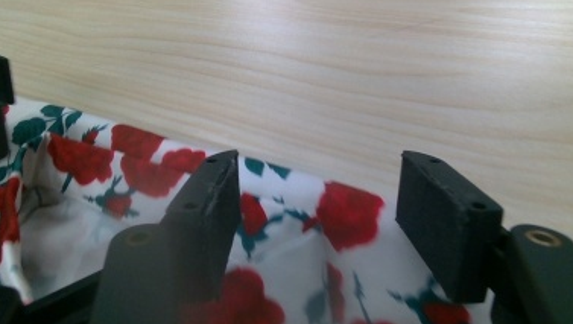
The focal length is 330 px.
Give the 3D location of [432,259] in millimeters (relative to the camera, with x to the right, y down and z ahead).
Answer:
(37, 25, 83)

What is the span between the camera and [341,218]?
11.0 centimetres

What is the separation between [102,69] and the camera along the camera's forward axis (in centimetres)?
22.6

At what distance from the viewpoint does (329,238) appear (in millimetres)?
110

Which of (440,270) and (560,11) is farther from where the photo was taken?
(560,11)

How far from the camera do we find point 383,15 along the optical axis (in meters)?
0.194

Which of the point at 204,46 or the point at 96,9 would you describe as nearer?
the point at 204,46

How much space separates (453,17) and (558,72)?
0.060 m

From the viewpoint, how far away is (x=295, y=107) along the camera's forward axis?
175 mm

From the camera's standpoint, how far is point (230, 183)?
88mm

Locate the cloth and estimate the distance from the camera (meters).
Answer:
(122, 155), 0.162 meters

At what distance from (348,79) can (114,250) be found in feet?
0.480

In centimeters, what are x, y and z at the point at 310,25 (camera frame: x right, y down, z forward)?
(1.5, -8.6, 20.4)

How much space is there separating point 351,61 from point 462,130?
0.069m

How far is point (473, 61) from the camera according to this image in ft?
0.542

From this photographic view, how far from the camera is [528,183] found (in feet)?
0.431

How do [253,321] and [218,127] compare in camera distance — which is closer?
[253,321]
